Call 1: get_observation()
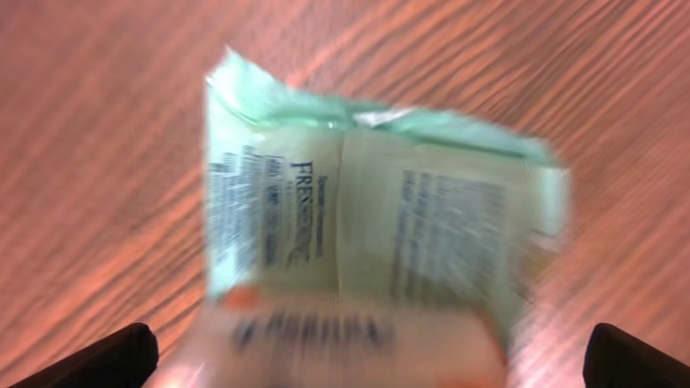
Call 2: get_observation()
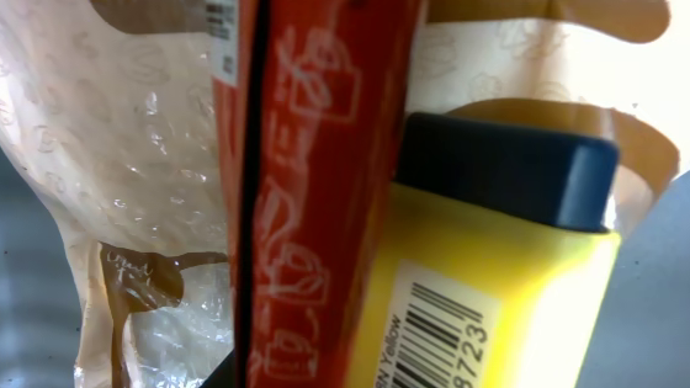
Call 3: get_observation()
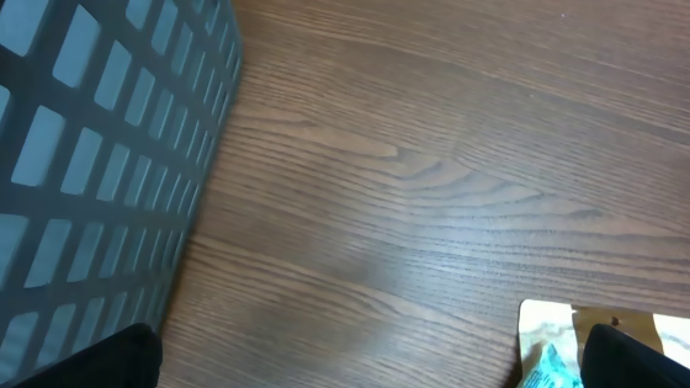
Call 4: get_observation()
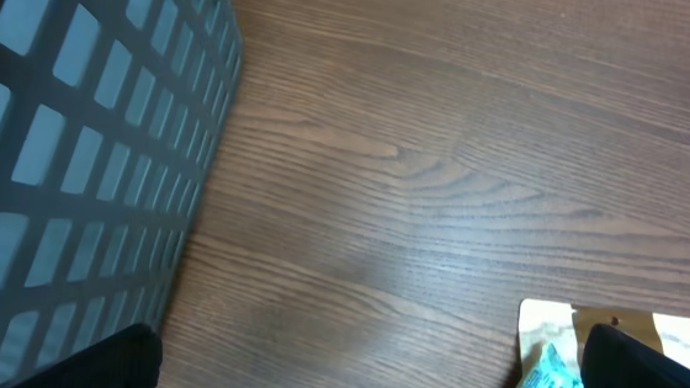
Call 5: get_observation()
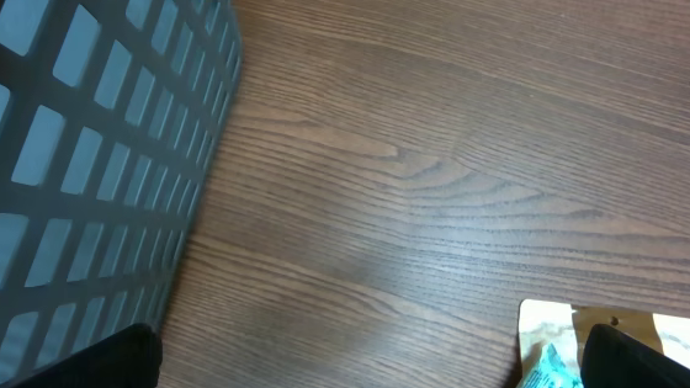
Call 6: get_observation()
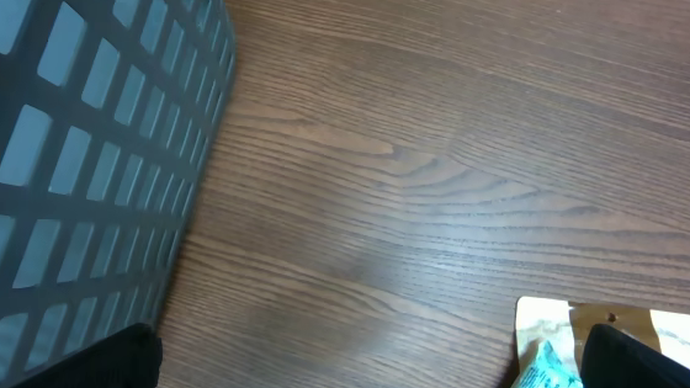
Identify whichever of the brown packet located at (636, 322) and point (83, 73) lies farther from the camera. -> The brown packet located at (636, 322)
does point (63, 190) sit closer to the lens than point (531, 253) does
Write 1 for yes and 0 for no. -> 1
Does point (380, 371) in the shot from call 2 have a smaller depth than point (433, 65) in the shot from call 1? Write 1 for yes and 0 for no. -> 1
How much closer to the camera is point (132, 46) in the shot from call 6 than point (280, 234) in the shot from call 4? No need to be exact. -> 15 centimetres
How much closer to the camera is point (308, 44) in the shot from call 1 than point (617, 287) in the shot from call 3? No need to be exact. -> 15 centimetres
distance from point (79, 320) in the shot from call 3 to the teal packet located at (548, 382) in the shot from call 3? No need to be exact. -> About 30 centimetres
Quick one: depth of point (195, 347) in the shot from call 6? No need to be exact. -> About 33 centimetres
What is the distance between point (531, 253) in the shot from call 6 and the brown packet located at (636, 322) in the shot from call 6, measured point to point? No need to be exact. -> About 11 centimetres
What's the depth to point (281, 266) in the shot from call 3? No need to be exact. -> About 34 centimetres
